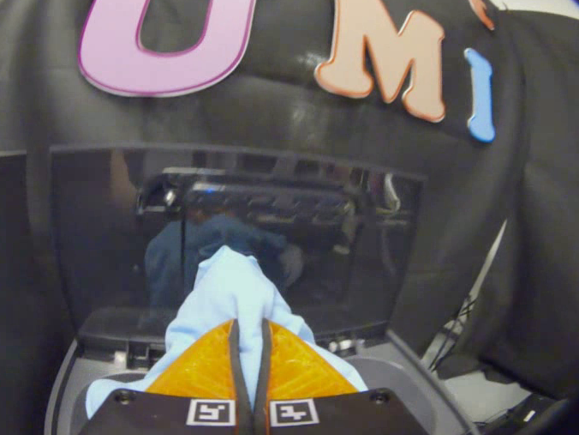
(1) Estimate the camera's range to the raised lid at pixel (90, 236).
Solution: 18.4 cm.
(2) Estimate the camera's range to the spot at pixel (306, 299).
Solution: 25.7 cm.
(3) Estimate the camera's range to the spot at pixel (308, 115).
Solution: 39.0 cm.
(4) Estimate the camera's range to the spot at pixel (284, 219).
Solution: 22.7 cm.
(5) Estimate the camera's range to the spot at pixel (409, 170).
Solution: 49.4 cm.
(6) Estimate the camera's range to the spot at pixel (119, 213).
Solution: 18.7 cm.
(7) Give me the range from the camera to the spot at pixel (366, 18).
Solution: 34.4 cm.
(8) How far does the camera sit from the spot at pixel (403, 176)?
Solution: 25.6 cm.
